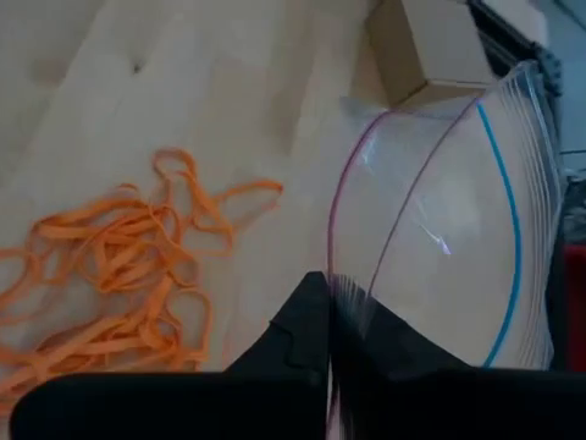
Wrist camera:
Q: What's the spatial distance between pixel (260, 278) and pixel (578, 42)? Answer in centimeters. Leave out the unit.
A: 304.7
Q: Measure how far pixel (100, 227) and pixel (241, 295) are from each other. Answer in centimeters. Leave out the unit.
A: 10.5
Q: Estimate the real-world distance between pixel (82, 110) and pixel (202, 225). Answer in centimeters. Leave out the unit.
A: 11.1
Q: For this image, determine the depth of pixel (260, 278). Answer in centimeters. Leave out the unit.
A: 29.7
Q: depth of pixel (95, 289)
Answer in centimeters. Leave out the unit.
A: 23.8
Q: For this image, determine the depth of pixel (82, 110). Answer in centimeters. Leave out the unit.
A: 26.2
